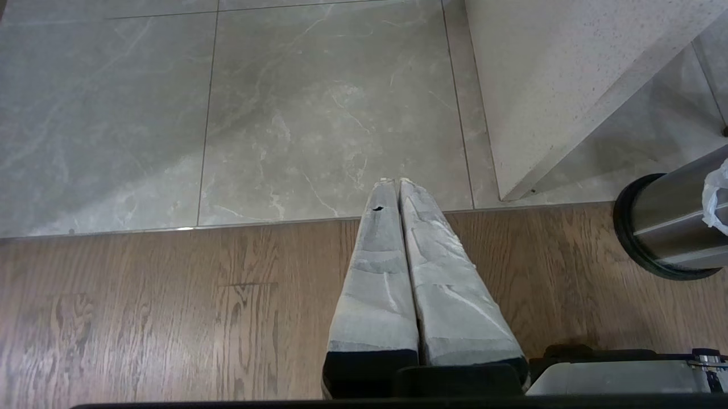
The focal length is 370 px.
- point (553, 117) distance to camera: 55.7 centimeters
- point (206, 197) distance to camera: 83.8 centimeters
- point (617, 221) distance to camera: 77.9 centimeters
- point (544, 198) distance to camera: 81.7 centimeters
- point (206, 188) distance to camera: 84.4 centimeters
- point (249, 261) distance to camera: 78.9 centimeters
